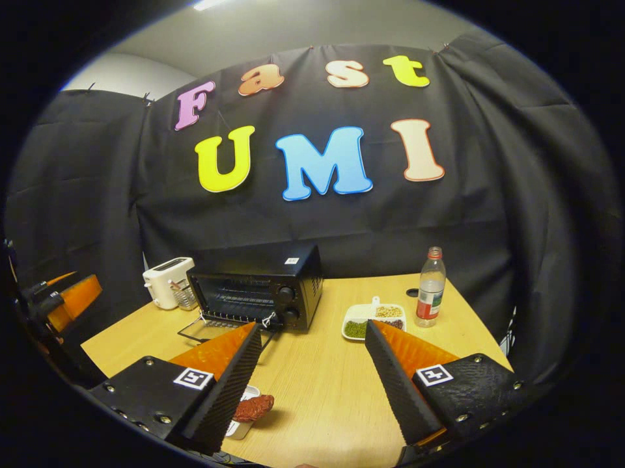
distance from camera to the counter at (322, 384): 28.9 cm.
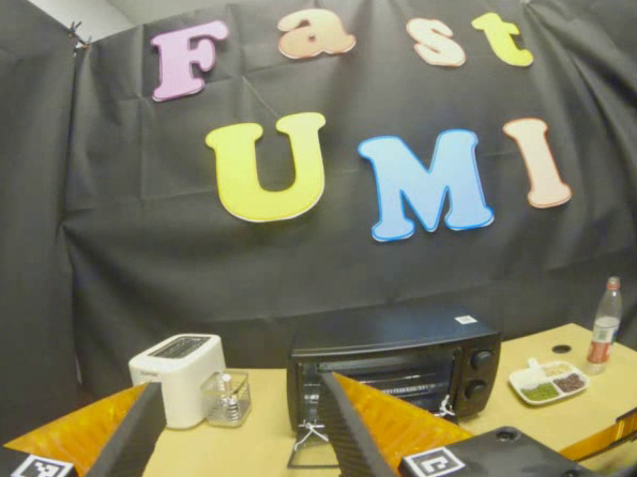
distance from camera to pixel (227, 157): 96.3 cm.
